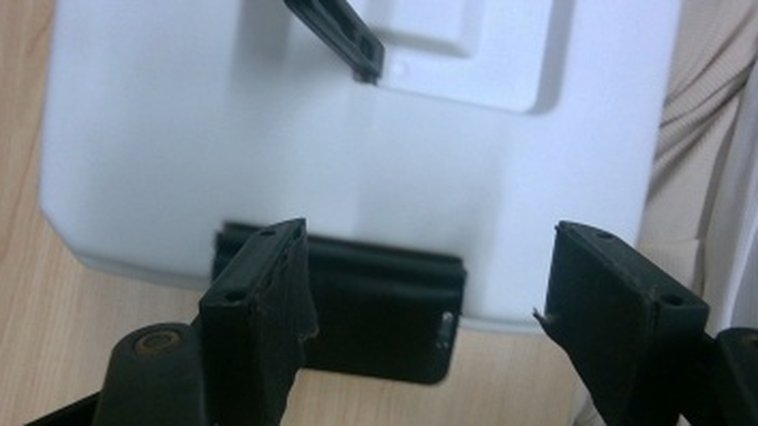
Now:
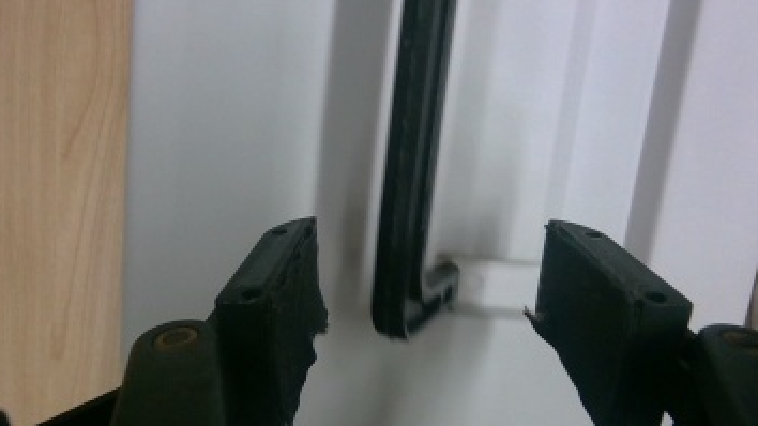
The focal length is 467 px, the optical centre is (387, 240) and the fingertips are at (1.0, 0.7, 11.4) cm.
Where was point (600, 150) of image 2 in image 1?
out of view
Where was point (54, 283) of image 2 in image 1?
[5, 181]
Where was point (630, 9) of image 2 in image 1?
out of view
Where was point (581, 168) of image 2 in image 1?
out of view
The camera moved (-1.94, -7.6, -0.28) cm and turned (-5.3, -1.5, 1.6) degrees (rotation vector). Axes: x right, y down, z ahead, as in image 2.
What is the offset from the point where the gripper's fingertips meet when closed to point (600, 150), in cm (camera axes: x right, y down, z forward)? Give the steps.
Match in image 1: out of view, so can't triangulate
Depth ≈ 12.7 cm
Right of the camera = (x − centre x) × depth / focal length = (600 − 387) × 12.7 / 467 = 5.8 cm
Down from the camera = (y − centre y) × depth / focal length = (150 − 240) × 12.7 / 467 = -2.4 cm
From the fingertips = (right, down, depth) − fingertips = (5.8, -2.4, 12.7) − (1.0, 0.7, 11.4) = (4.8, -3.1, 1.3) cm
Between the fingers? no
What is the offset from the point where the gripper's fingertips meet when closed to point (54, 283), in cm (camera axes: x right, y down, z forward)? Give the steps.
Match in image 1: (5, 181)
Lens distortion: small
Without the rotation = (5, 181) rotated by (5.3, 1.5, -1.6) degrees = (17, 149)
Disparity in y = 149 − 283 = -134 px
Pixels from centre = 149 − 240 = -91 px
Depth = (focal length × move down − pixels from centre × move ahead) / disparity = (467 × (-7.6) − (-91) × (-0.28)) / (-134) = (-3549.2 − 25.48) / (-134) = -3574.68 / (-134) = 26.7 cm
Right of the camera ≈ -19.3 cm
Down from the camera ≈ 2.5 cm
From the fingertips = (right, down, depth) − fingertips = (-19.3, 2.5, 26.7) − (1.0, 0.7, 11.4) = (-20.3, 1.8, 15.3) cm
Between the fingers? no
